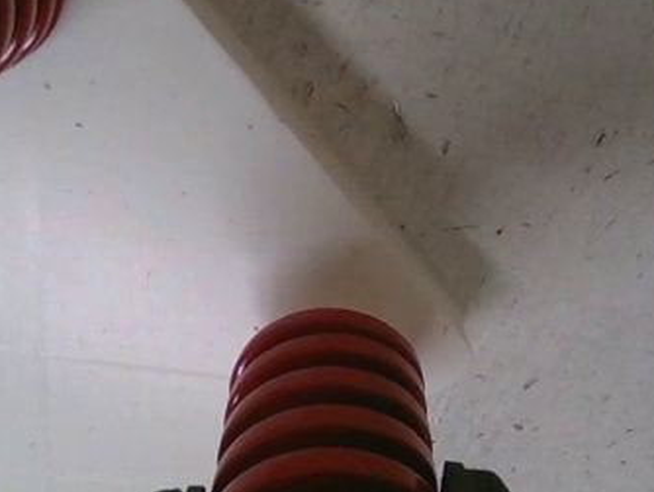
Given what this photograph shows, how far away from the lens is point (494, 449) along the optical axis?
0.16m

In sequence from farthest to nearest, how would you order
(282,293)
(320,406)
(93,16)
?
(282,293) > (93,16) > (320,406)

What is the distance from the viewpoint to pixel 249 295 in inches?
5.32

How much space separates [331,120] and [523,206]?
3.7 centimetres

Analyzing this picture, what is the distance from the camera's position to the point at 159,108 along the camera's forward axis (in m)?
0.12

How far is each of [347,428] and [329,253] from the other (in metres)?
0.05

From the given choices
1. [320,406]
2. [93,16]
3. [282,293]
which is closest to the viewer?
[320,406]

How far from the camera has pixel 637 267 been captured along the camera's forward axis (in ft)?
0.46

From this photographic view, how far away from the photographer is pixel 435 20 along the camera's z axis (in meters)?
0.12

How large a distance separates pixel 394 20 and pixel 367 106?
0.01m

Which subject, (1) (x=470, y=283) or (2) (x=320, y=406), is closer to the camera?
(2) (x=320, y=406)

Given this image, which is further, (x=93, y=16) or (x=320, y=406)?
(x=93, y=16)

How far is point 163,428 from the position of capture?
14.6 centimetres

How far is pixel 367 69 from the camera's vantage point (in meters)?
0.12

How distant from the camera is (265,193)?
0.13 m

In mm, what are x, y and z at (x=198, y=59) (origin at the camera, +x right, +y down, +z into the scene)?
(-20, -29, 118)

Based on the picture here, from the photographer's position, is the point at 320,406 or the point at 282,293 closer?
the point at 320,406

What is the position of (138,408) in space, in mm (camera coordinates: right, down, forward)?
(-36, 31, 144)

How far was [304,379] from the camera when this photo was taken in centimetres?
9.8

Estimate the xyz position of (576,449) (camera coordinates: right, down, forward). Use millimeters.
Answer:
(52, 43, 160)

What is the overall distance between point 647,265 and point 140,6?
0.10 m

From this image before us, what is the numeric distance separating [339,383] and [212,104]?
51 millimetres
